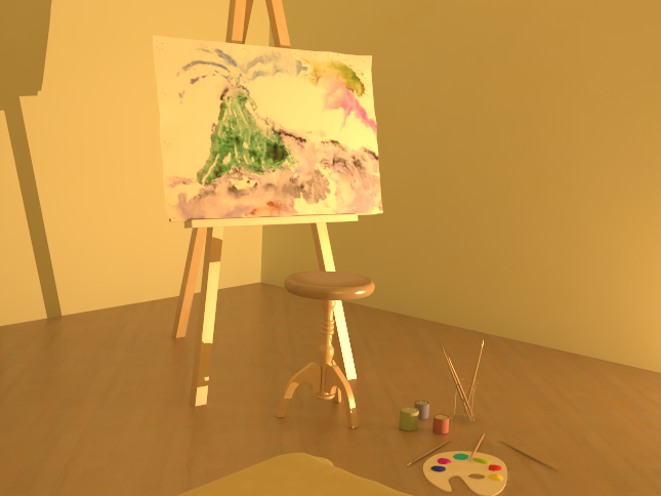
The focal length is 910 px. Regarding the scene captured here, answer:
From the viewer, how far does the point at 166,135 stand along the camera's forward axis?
357cm

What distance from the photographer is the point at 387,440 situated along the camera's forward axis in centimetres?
336

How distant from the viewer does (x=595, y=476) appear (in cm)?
309

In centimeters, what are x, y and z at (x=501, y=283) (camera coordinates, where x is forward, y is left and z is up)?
(493, -94, -19)

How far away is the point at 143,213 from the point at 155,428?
217cm

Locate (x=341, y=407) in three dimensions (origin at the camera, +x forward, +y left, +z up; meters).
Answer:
(3.71, -0.05, -0.65)

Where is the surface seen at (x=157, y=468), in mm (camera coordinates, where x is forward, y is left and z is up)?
(3036, 570, -730)

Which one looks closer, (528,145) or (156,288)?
(528,145)

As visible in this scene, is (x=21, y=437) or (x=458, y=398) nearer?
(x=21, y=437)

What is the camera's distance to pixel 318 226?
400cm

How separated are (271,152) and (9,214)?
1.64m

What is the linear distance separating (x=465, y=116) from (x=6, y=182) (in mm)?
2420

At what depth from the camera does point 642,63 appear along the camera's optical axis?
14.1 feet

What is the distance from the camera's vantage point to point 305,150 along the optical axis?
392cm

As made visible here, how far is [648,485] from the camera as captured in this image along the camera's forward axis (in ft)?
9.95

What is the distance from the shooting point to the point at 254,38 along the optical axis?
580 cm

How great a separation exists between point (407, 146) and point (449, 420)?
2100mm

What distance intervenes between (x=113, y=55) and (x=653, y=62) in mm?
2829

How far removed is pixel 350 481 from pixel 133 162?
3618mm

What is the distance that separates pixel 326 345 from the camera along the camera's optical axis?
3545 mm

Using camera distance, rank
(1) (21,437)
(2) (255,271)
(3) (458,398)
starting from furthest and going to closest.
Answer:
(2) (255,271), (3) (458,398), (1) (21,437)

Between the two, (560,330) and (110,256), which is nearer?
(560,330)

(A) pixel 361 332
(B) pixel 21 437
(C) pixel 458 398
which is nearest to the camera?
(B) pixel 21 437
